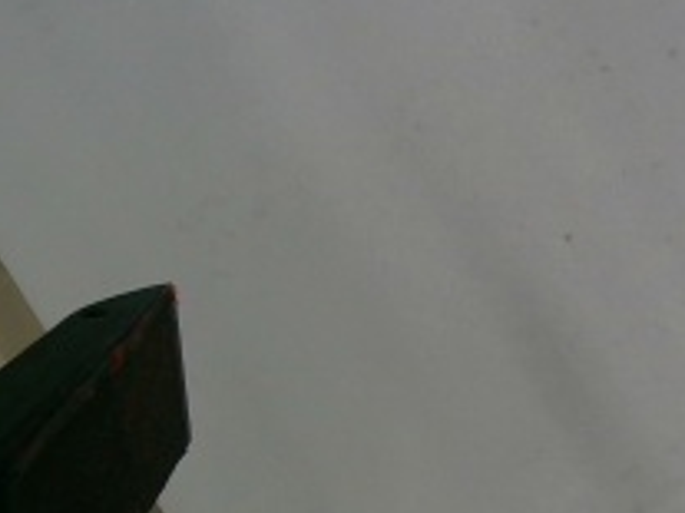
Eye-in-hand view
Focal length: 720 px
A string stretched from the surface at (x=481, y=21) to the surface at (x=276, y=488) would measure 0.169 metres.
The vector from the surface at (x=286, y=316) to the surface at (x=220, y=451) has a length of 0.053 metres.
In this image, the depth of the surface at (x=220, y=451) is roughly 0.252 metres.
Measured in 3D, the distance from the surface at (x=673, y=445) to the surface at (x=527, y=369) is 0.053 metres.
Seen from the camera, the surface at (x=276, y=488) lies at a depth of 0.248 metres.
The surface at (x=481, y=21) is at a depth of 0.227 metres.
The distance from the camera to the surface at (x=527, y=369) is 0.229 metres.
